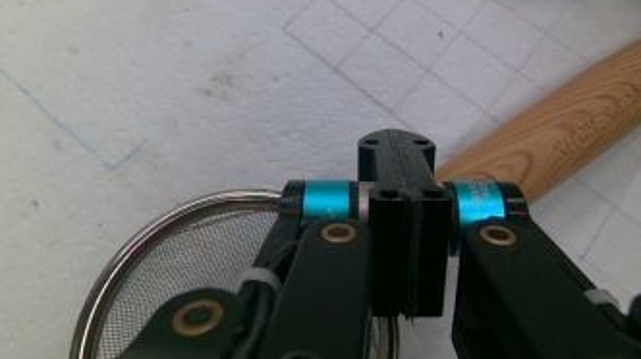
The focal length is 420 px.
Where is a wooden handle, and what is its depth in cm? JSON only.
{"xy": [539, 147], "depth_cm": 10.9}
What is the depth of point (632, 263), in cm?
12.3
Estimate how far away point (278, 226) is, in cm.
7.7
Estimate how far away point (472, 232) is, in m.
0.070
